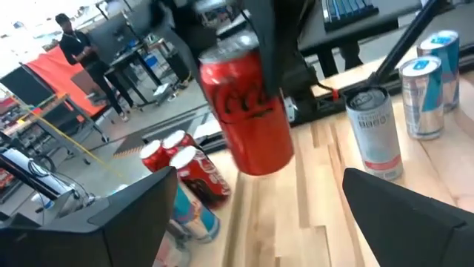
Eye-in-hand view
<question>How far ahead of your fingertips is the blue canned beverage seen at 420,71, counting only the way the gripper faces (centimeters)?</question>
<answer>Around 26.9 cm.</answer>
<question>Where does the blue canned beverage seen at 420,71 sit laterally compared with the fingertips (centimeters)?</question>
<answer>25.9 cm to the right.</answer>
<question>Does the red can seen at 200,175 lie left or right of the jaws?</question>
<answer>Left.</answer>
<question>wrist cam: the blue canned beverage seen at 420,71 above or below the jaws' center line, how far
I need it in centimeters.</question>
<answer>2.4 cm up.</answer>
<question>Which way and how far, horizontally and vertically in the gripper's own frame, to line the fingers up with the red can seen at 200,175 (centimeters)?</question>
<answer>7.9 cm to the left / 15.3 cm down.</answer>
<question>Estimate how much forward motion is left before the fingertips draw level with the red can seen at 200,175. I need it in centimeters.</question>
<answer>Around 27.5 cm.</answer>
